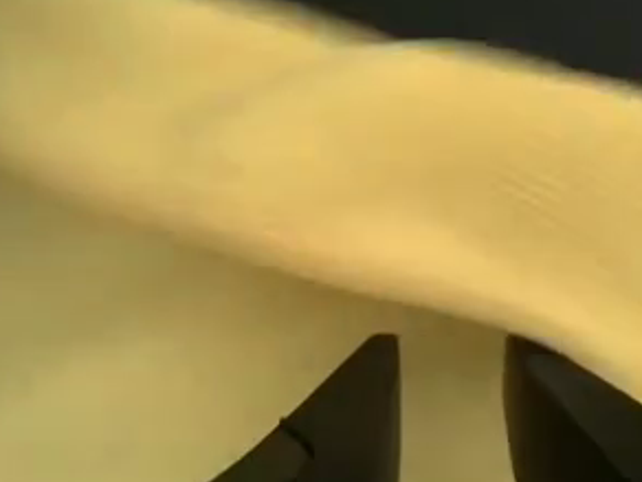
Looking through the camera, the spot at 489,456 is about 4.9 in away.
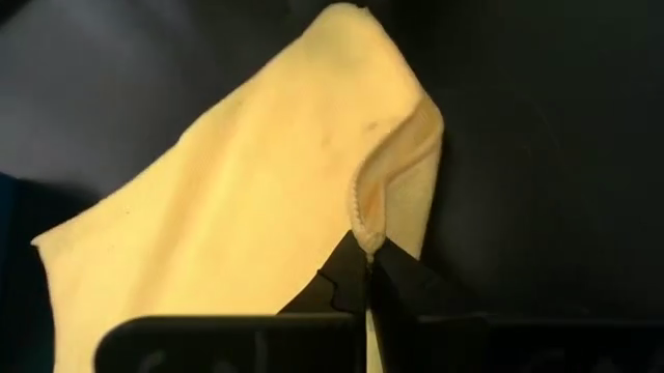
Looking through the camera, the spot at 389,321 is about 3.0 in away.
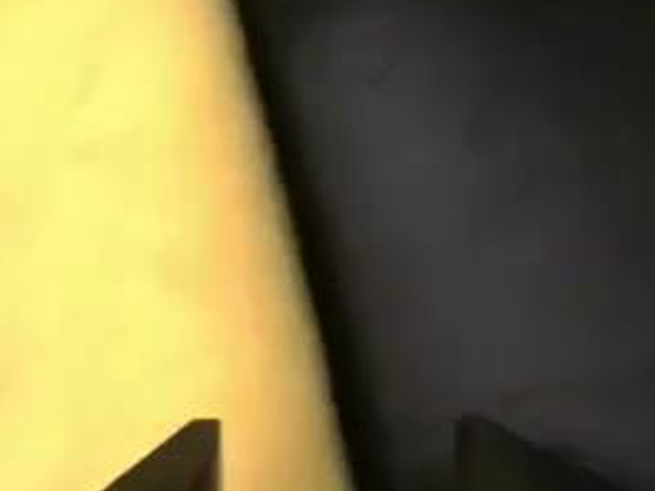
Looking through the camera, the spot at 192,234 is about 6.5 in away.
